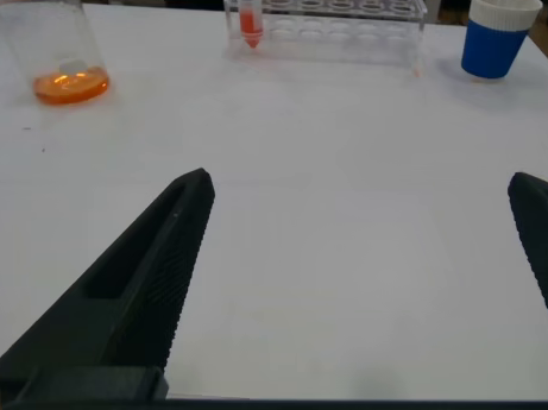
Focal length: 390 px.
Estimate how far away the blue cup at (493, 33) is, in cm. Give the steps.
True size: about 6.4 cm
Opposite edges: (468, 29), (524, 38)
Size in the image = sqrt((524 - 468)^2 + (38 - 29)^2) = 57 px
Depth = focal length * true size / size in the image = 390 * 6.4 / 57 = 43.8 cm
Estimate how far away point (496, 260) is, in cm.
28.5
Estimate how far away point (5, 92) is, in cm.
41.9
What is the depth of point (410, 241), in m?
0.294
